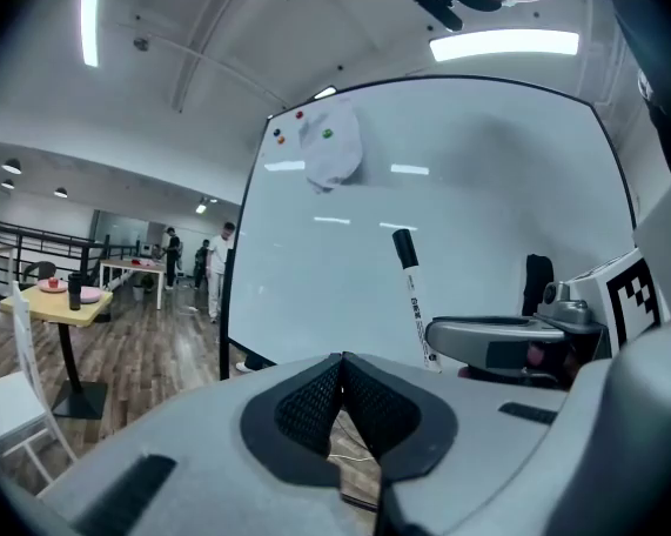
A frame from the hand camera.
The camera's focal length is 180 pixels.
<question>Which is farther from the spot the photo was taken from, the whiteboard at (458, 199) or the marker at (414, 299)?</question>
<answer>That's the whiteboard.</answer>
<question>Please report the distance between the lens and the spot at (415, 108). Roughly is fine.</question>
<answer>It's about 34 cm away.</answer>
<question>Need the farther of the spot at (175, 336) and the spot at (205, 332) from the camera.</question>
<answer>The spot at (205, 332) is the farther one.</answer>
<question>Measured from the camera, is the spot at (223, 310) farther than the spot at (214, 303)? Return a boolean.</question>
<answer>False</answer>
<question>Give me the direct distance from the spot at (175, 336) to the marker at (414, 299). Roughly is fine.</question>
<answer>About 276 cm, straight-line.</answer>
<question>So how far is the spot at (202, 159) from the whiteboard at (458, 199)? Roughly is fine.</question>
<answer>Looks like 353 cm.</answer>
